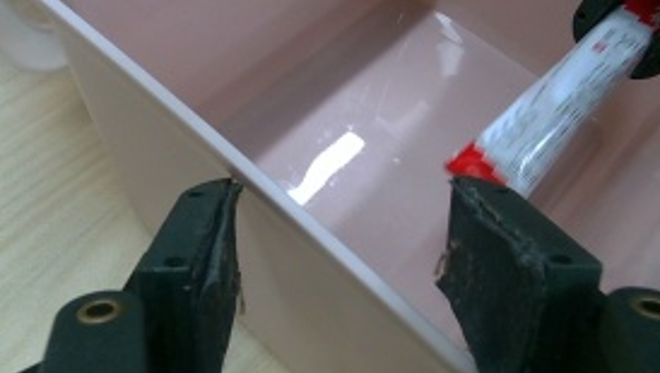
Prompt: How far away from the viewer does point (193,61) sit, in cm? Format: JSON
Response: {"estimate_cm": 20.6}

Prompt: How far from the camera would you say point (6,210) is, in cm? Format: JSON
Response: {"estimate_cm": 21.2}

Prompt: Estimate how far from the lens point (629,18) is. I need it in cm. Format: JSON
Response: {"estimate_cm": 19.6}

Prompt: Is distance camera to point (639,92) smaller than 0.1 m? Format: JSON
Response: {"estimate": false}

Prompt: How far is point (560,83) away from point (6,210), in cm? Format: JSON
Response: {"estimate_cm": 22.8}

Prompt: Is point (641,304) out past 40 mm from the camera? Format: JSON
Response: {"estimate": true}

